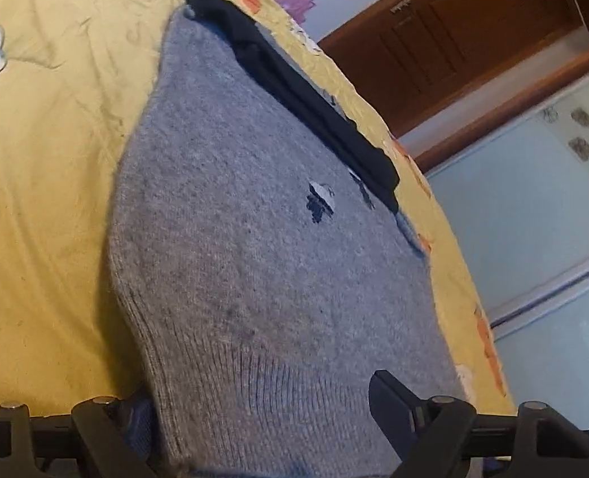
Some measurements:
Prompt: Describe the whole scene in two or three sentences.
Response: A grey knitted garment with a ribbed edge, a dark band across it and a small emblem is laid out on a yellow patterned cloth. Beyond it, a brown wooden surface and a pale blue-grey area can be seen in the tilted background. Black gripper parts show along the bottom of the view.

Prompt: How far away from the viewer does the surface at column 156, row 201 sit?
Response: 188 mm.

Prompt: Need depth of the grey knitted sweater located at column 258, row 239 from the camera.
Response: Looks like 249 mm.

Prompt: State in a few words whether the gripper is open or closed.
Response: It is open.

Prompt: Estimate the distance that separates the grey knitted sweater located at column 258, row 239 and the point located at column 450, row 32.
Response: It comes to 2806 mm.

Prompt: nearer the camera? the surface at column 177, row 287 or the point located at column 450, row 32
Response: The surface at column 177, row 287, by the look of it.

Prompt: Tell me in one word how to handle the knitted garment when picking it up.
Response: Gently

